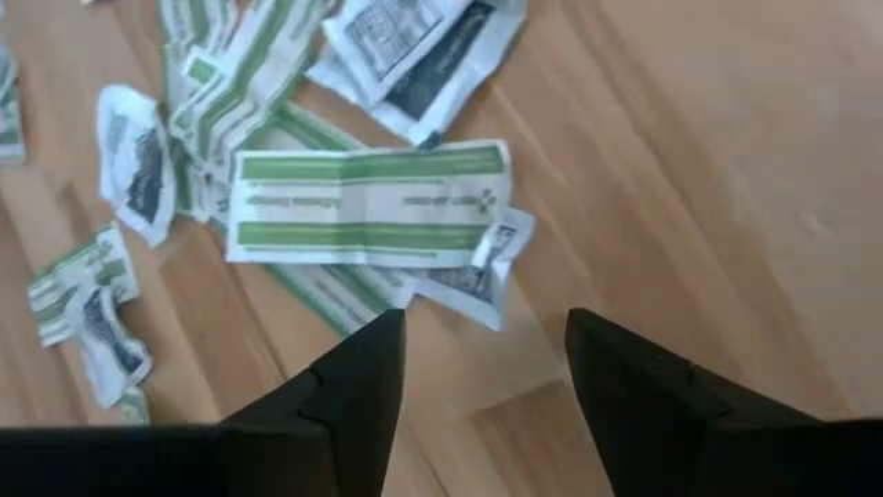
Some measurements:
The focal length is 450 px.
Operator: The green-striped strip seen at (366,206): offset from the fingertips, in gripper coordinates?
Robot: 3.5 centimetres left; 2.1 centimetres up; 3.0 centimetres forward
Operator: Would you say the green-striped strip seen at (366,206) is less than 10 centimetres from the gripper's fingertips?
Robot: yes
